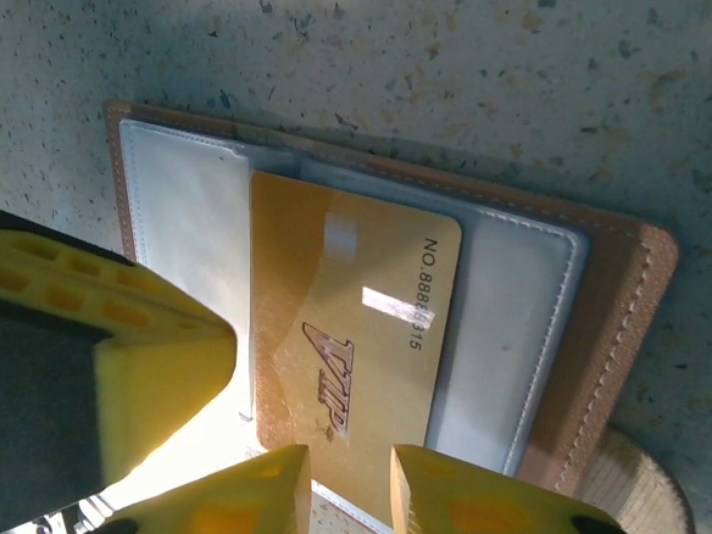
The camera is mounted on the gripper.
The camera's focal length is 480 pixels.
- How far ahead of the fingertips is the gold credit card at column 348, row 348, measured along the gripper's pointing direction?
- 0.028 metres
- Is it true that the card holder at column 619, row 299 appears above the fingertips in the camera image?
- yes
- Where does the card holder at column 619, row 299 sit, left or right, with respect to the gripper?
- right
